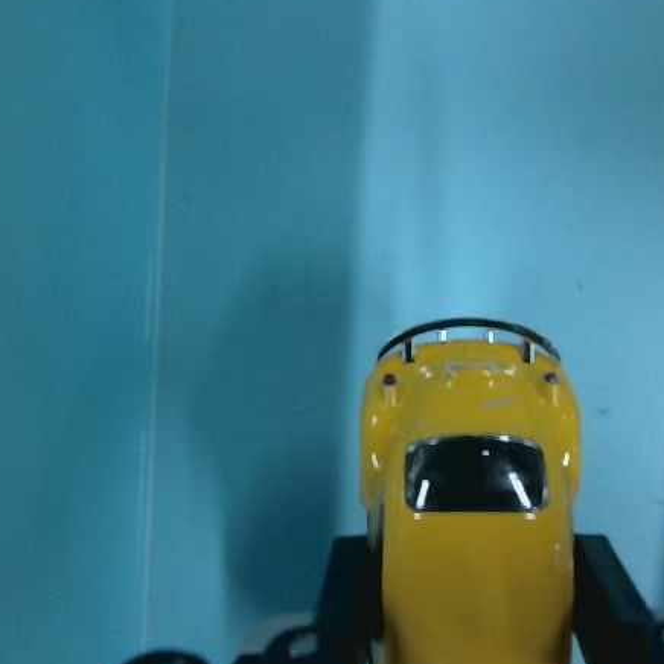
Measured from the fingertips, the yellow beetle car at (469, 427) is 1.8 in away.
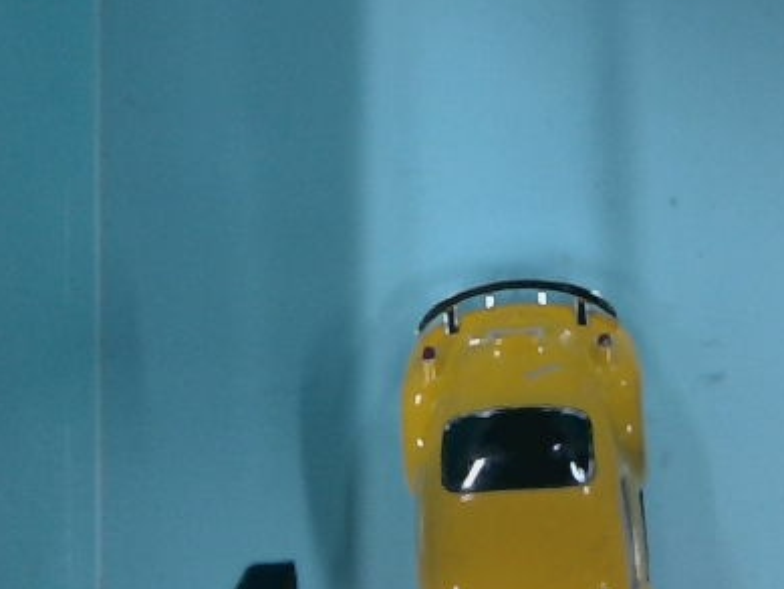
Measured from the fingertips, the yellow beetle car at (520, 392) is 1.4 in away.
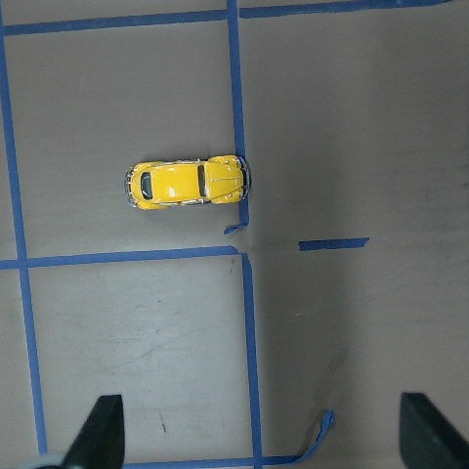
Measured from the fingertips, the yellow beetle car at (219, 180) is 12.1 in away.
